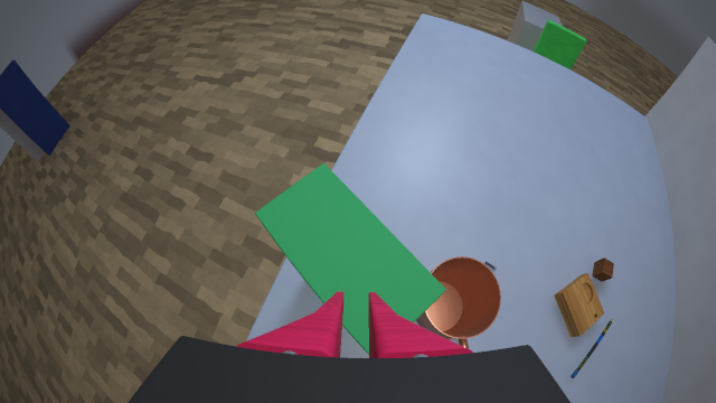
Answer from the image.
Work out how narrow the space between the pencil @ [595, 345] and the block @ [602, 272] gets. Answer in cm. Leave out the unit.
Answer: 7
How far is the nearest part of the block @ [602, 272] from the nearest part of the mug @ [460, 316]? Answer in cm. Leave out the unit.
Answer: 26
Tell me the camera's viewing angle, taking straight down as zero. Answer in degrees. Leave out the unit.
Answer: 26
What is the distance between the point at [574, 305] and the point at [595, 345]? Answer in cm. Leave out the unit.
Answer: 10
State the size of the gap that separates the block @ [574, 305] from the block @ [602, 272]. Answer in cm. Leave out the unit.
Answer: 3
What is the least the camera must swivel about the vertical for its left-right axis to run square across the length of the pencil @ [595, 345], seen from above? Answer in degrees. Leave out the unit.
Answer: 56
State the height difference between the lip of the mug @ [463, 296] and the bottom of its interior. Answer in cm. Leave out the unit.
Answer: 10
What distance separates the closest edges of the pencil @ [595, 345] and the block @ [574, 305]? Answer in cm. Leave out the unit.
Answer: 3
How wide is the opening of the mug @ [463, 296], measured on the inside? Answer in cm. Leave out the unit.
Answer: 9
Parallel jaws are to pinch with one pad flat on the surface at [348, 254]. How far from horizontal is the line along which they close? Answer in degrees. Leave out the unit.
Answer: 90
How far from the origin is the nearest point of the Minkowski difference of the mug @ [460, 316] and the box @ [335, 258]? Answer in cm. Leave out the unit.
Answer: 1
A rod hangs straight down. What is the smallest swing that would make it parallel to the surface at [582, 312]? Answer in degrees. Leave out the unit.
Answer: 90
